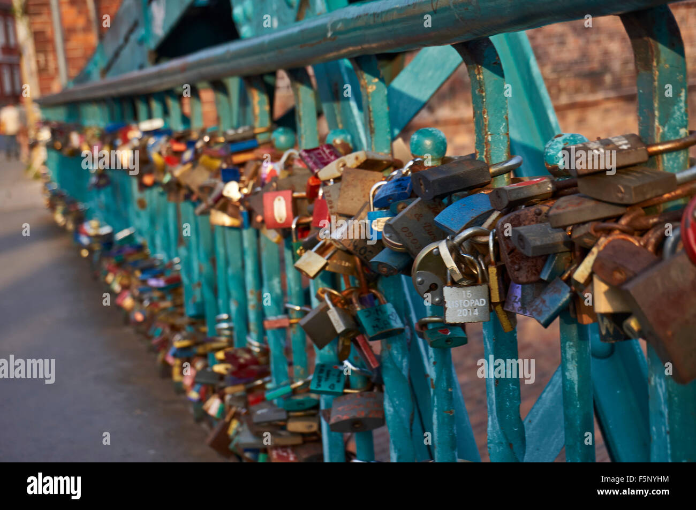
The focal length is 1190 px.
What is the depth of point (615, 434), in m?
1.254
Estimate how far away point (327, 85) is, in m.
1.444
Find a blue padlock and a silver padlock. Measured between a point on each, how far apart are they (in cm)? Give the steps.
Blue padlock: pixel (465, 213), depth ≈ 98.0 cm
Silver padlock: pixel (468, 301), depth ≈ 96.7 cm
Gap in the image plane ≈ 7.1 cm
Depth gap = 98.0 − 96.7 = 1.3 cm
Straight-line distance = √(gap in the image plane² + depth gap²) = √(7.1² + 1.3²) = 7.2 cm
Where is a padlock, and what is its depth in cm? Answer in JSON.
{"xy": [459, 176], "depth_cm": 99.6}
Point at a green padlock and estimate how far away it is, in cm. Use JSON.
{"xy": [440, 333], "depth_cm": 108.0}
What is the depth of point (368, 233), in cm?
112.5
